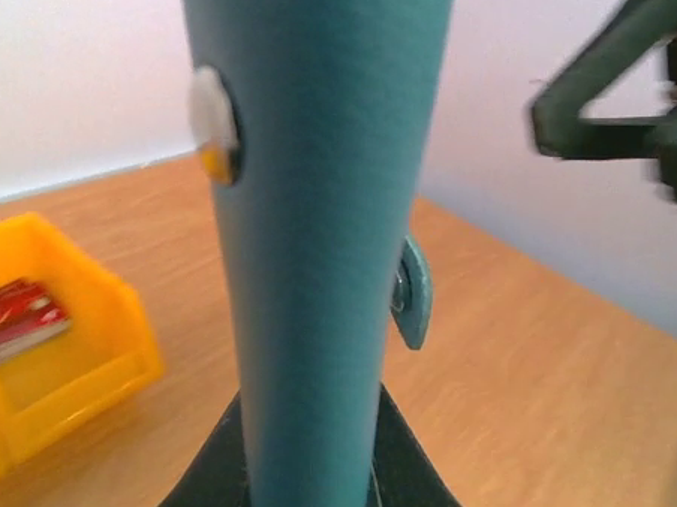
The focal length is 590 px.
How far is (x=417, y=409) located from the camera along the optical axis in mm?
511

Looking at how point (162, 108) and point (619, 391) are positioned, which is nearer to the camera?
point (619, 391)

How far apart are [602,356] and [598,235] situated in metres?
0.173

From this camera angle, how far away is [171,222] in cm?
65.7

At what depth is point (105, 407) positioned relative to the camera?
399 mm

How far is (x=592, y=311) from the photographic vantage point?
27.40 inches

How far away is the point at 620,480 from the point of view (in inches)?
19.63

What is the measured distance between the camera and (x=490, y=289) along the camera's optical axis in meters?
0.687

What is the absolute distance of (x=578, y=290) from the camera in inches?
28.62

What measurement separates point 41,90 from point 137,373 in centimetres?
37.2

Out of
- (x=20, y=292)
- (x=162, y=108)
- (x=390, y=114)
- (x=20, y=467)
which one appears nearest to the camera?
(x=390, y=114)

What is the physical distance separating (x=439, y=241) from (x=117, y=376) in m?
0.454

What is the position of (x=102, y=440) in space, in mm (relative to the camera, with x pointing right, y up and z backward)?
(-167, -132, -417)

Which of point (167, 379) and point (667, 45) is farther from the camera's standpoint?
point (167, 379)

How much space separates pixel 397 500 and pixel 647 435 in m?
0.571

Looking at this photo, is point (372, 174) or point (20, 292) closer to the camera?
point (372, 174)

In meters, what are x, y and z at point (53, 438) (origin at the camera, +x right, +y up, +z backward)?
(-0.182, -0.118, -0.372)

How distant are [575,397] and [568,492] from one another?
0.113 meters

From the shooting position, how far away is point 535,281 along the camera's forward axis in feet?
2.366

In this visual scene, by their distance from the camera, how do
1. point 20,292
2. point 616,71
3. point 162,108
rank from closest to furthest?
point 616,71 → point 20,292 → point 162,108

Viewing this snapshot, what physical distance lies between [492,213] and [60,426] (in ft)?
2.000

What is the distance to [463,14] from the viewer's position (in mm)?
757

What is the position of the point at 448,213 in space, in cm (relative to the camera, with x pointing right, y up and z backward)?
(15.2, 5.7, -82.2)
